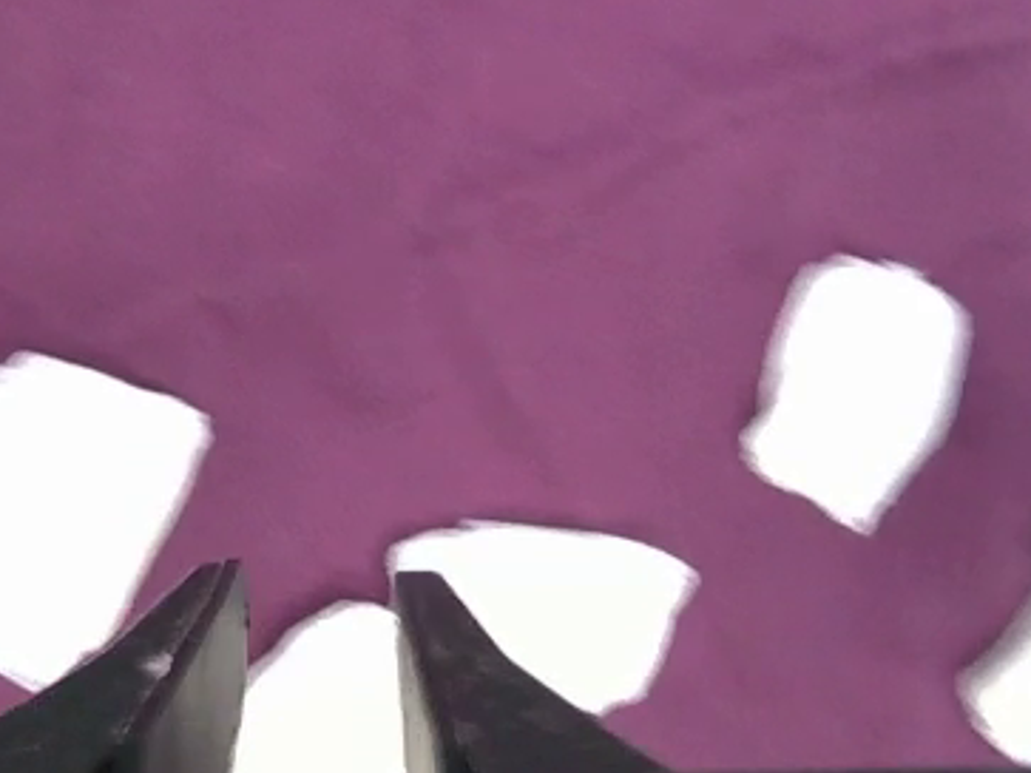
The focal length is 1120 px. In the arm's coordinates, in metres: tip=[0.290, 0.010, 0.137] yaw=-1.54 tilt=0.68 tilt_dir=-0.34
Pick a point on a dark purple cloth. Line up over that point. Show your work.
Dark purple cloth: at (418, 120)
Going straight down, the gripper lands at: (191, 401)
Gap right in the image ≈ 0.056 m
Gap up in the image ≈ 0.064 m
Image right, in the arm's axes = (cos(yaw), sin(yaw)) = (cos(-1.54), sin(-1.54)) = (0.031, -1.000)
Image up, in the arm's axes = (-sin(yaw), cos(yaw)) = (1.000, 0.031)
Move = gap right × image right + gap up × image up = 0.056 × (0.031, -1.000) + 0.064 × (1.000, 0.031) = (0.066, -0.054) m
Goal = tip + move = (0.290, 0.010) + (0.066, -0.054) = (0.356, -0.044) m
Distance to move = √(0.066² + (-0.054)²) = 0.085 m
Lined up before moving (within 0.02 m)? 0.085 ≥ 0.02, so no
